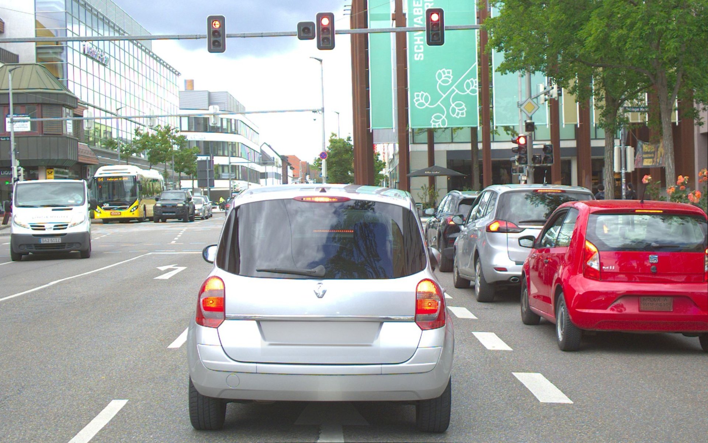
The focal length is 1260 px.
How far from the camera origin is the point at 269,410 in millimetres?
8318

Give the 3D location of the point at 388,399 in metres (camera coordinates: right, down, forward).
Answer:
(0.22, 1.07, 7.49)

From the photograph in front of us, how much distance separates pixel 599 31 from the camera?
76.3 ft

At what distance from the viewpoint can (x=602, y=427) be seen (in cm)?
835

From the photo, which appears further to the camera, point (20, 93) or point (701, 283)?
point (20, 93)

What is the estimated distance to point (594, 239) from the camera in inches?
470

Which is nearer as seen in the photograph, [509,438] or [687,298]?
[509,438]

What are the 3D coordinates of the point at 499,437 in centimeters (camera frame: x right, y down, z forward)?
(93, 138, 797)

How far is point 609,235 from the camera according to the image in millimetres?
12580

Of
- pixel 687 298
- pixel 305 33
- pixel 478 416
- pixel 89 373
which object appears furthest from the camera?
pixel 305 33

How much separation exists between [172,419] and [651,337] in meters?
5.29

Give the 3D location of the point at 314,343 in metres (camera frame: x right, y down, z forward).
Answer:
(-0.22, 0.74, 7.40)

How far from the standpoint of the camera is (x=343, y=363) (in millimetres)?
7471

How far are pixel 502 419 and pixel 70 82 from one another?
69.7 m

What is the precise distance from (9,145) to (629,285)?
6528cm

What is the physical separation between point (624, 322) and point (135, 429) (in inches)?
211

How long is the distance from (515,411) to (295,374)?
7.11ft

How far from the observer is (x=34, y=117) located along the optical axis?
73.1 metres

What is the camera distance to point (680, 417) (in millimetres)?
8803

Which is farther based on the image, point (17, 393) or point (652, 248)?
point (652, 248)

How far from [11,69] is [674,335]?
67.4 metres

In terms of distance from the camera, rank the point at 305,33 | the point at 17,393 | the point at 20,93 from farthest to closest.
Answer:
the point at 20,93
the point at 305,33
the point at 17,393

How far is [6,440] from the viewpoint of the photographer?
7.73 meters
